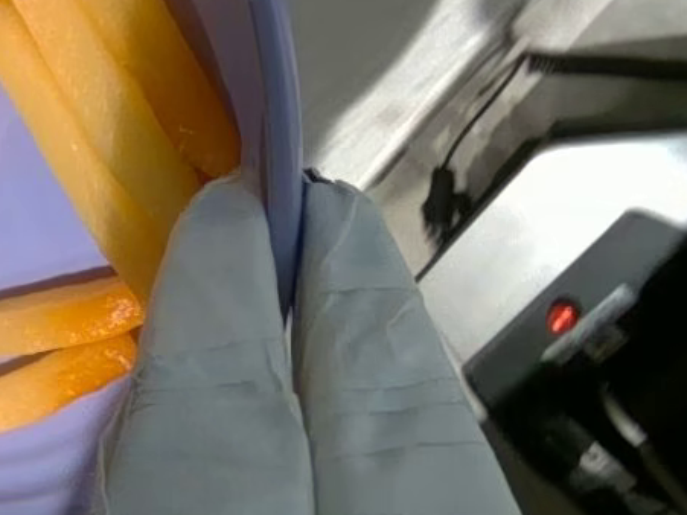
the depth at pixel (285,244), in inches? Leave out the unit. 4.3
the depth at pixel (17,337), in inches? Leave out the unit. 5.9
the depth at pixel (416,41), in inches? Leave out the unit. 9.2
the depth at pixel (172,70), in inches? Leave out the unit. 4.9
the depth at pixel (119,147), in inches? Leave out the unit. 5.0
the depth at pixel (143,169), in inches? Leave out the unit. 5.0
